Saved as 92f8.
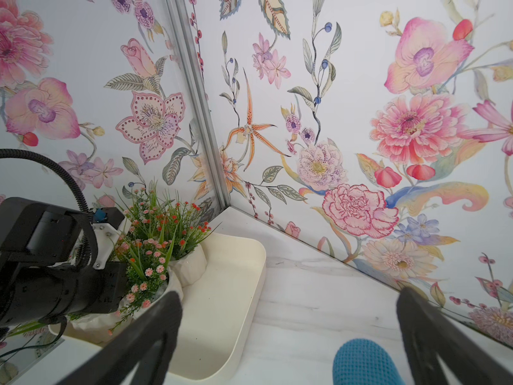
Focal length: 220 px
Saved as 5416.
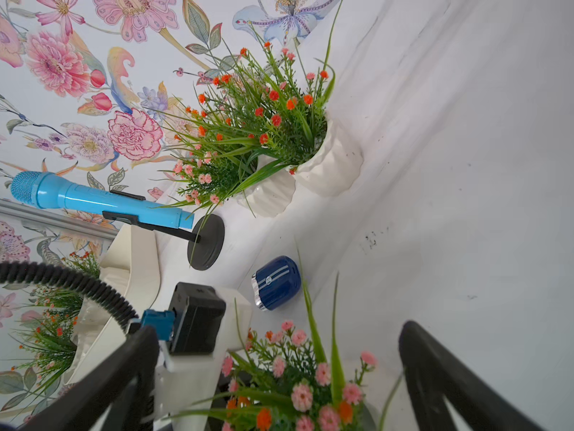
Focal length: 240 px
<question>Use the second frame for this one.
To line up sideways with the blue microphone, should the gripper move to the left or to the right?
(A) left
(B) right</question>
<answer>A</answer>
